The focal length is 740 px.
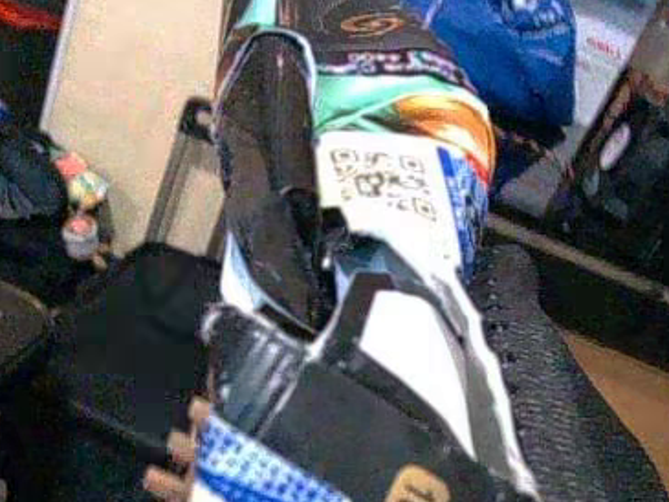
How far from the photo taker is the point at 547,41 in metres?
0.970

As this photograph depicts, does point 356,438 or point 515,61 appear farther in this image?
point 515,61

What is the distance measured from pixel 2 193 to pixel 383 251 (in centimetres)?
139.5

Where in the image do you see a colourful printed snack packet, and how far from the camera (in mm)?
(334, 228), 68 mm

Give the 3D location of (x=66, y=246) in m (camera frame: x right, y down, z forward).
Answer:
(-0.476, -0.009, 1.342)

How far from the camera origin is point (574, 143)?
47.32 inches

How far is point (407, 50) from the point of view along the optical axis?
0.303 ft

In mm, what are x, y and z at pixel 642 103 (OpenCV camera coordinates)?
(335, -160, 780)

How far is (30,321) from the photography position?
0.806m

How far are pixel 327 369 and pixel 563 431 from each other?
0.070 feet

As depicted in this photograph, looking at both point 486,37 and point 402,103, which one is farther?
point 486,37

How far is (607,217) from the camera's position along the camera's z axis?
2.507 ft

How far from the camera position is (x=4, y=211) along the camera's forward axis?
129.8cm

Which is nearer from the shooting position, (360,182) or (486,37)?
(360,182)

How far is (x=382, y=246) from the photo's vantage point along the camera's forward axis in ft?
0.218

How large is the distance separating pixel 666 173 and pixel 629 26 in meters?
0.504

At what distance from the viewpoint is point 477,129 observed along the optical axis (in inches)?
3.25
